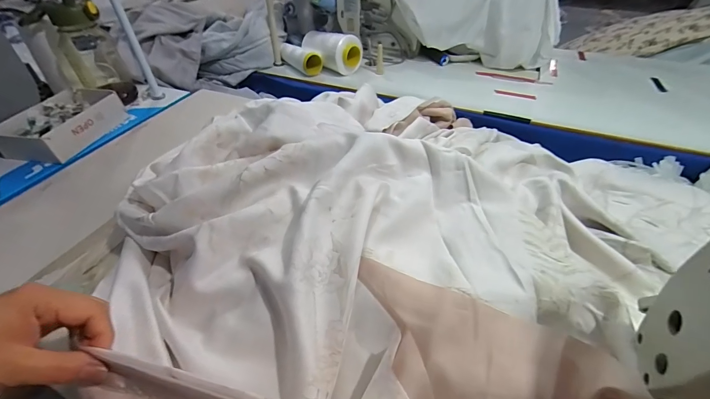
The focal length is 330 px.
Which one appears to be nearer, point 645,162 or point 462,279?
point 462,279

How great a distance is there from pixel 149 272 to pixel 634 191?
70.2 centimetres

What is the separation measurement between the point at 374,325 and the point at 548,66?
3.022ft

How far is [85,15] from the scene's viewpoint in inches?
24.92

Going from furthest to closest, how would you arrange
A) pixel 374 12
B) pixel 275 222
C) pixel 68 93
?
pixel 374 12 > pixel 68 93 > pixel 275 222

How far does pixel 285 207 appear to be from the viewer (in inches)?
14.99

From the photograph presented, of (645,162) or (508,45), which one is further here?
(508,45)

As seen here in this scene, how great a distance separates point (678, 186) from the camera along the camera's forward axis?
1.687 ft

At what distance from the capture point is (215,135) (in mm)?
432

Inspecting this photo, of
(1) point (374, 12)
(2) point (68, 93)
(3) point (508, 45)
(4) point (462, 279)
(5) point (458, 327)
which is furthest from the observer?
(1) point (374, 12)

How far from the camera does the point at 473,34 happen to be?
84.3 cm

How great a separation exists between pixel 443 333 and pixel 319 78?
733mm

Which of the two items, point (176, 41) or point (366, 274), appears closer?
point (366, 274)

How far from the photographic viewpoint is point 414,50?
940 millimetres

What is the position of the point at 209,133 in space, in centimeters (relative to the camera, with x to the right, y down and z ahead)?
(-18.6, -8.4, 42.5)

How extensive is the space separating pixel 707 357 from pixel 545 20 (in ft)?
2.76

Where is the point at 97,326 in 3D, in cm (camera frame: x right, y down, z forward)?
(-19.2, 9.4, 24.7)

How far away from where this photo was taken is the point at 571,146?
25.71 inches

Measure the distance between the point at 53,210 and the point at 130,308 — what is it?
320 millimetres

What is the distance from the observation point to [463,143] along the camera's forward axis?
0.50 meters

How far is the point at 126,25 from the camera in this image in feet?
2.20

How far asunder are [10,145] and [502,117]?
0.92m

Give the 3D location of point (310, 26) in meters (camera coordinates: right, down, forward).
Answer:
(-0.127, -0.489, 0.939)
